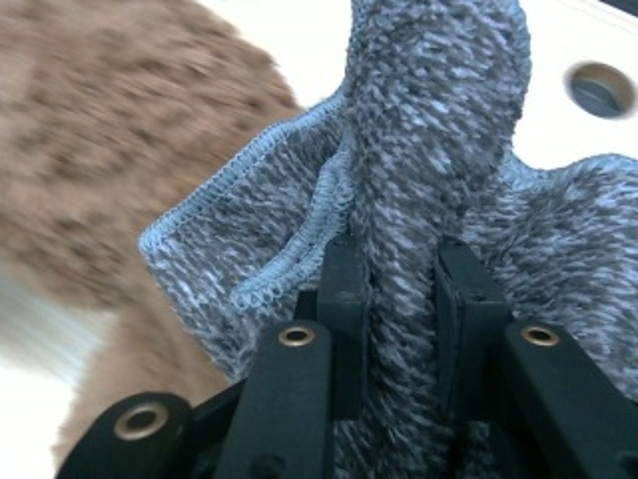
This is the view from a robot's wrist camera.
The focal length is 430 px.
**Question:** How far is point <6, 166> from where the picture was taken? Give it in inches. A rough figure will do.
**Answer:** It's roughly 6 inches from the lens.

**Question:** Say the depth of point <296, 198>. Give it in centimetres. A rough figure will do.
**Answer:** It's roughly 11 centimetres from the lens.

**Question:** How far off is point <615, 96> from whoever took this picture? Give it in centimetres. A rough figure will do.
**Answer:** That's 28 centimetres.

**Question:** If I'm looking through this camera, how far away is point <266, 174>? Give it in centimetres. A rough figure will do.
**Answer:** The depth is 11 centimetres.

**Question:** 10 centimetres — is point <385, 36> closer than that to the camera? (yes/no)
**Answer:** yes

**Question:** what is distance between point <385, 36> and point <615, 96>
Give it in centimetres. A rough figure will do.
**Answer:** 29 centimetres or so.

